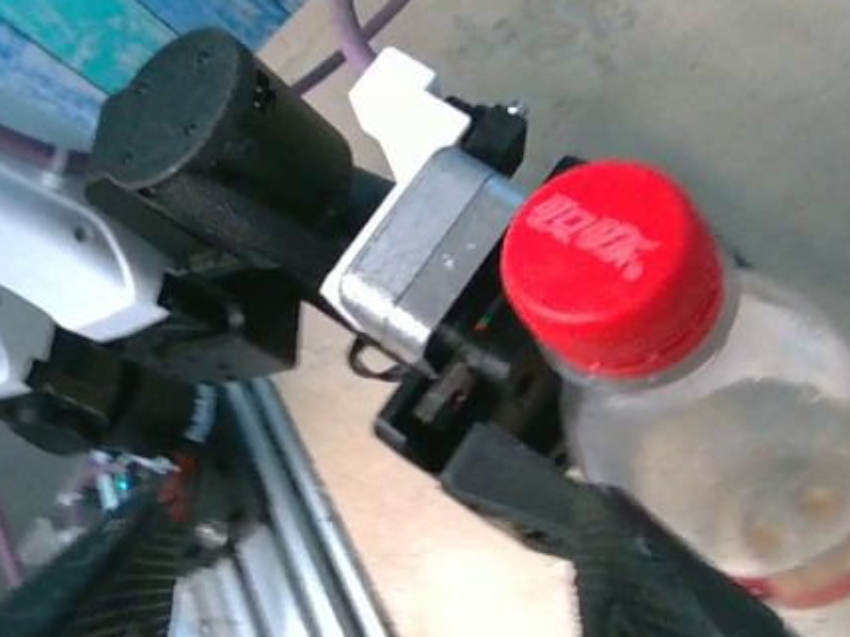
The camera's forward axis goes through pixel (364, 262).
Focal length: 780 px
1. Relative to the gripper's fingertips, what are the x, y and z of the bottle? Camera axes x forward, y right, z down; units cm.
(5.7, 7.5, 0.6)
